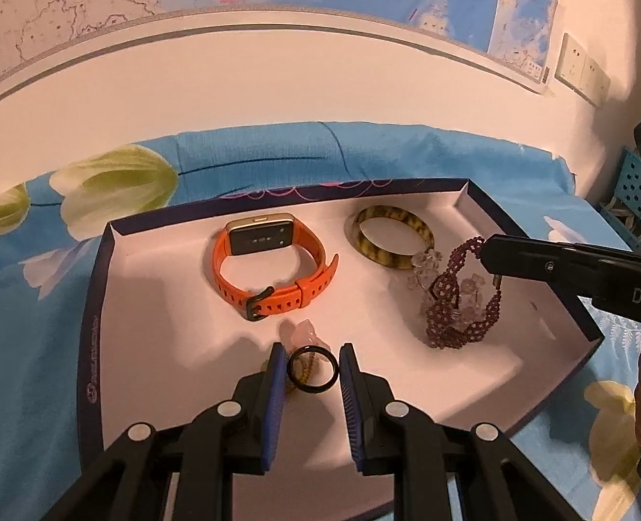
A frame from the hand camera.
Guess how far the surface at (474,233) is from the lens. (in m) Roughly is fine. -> The surface at (474,233) sits about 0.24 m away.
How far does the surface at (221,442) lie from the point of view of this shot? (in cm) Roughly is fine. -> 6 cm from the camera.
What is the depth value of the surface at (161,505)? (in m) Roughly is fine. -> Close to 0.05 m.
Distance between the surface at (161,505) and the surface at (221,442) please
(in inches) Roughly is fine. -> About 1 in apart.
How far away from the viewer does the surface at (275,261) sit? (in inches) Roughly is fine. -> About 7 in.
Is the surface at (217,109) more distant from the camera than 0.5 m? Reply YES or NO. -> NO.
